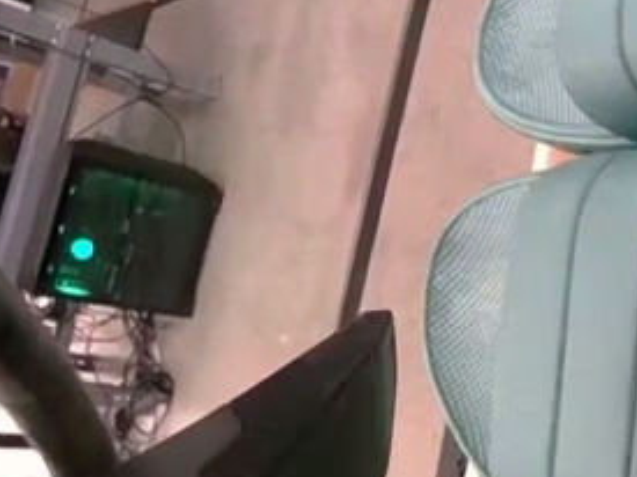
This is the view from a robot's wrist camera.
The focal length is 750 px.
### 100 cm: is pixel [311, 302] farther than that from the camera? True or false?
True.

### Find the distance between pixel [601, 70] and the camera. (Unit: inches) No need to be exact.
6 in.

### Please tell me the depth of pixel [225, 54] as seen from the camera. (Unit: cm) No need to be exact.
304 cm.

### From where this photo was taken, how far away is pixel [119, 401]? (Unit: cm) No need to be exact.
294 cm.

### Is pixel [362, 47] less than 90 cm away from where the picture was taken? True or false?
False.

